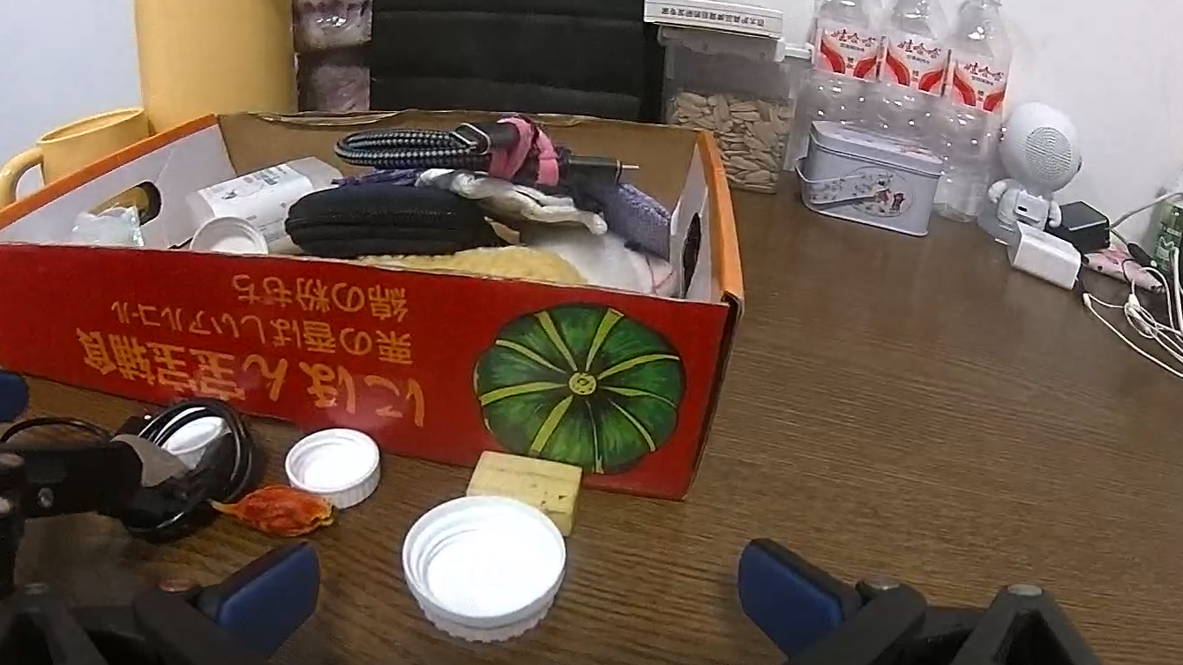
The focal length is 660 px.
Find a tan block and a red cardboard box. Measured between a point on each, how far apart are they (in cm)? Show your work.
Tan block: pixel (523, 487), depth ≈ 18.9 cm
Red cardboard box: pixel (322, 332), depth ≈ 18.9 cm
Difference across the image ≈ 7.5 cm
Depth difference = 18.9 − 18.9 = 0.0 cm
Total distance = √(difference across the image² + depth difference²) = √(7.5² + 0.0²) = 7.5 cm
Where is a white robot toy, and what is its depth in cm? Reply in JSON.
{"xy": [1041, 165], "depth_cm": 41.7}
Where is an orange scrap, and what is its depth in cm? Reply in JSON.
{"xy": [277, 509], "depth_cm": 17.9}
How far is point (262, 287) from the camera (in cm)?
18.5
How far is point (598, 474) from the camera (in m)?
0.199
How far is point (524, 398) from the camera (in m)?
0.188
